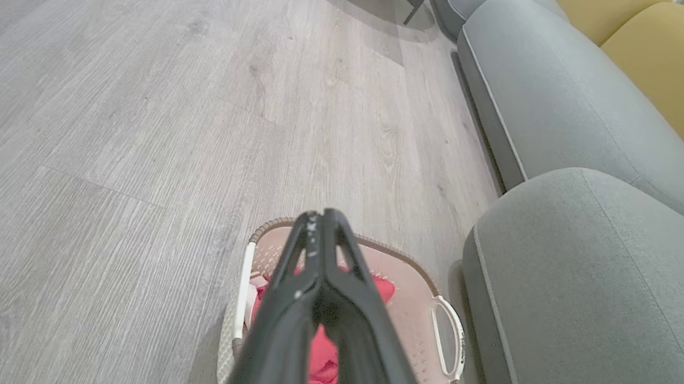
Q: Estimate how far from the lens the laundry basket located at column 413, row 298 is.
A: About 0.606 meters
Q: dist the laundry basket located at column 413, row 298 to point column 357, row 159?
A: About 0.425 meters
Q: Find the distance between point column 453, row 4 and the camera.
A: About 1.887 meters
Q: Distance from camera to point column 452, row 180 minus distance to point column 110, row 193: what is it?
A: About 0.520 meters
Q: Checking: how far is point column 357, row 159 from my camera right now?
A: About 0.951 meters
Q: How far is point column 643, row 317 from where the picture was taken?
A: About 0.518 meters
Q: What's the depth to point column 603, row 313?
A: About 0.547 meters
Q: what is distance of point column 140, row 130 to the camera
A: About 0.683 meters
